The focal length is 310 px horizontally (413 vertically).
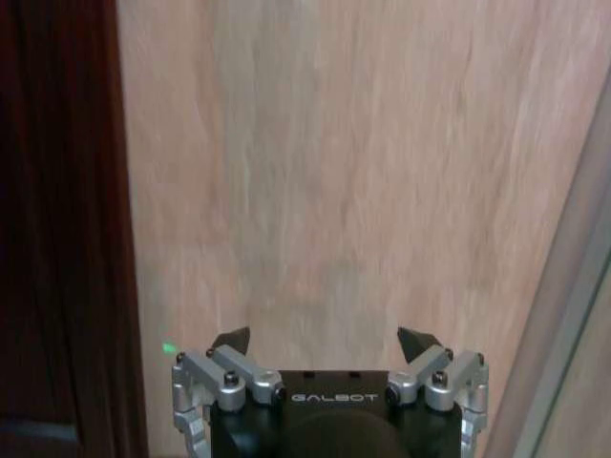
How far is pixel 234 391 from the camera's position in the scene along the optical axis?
0.13 metres

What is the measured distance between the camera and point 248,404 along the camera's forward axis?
131mm

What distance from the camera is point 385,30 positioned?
31.7 cm

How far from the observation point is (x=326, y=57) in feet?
1.06

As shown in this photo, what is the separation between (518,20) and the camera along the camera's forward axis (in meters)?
0.32

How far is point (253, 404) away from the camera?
132 millimetres

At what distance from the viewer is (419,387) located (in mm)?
142

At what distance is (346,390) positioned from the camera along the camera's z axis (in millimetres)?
140

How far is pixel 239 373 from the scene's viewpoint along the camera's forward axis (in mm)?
141
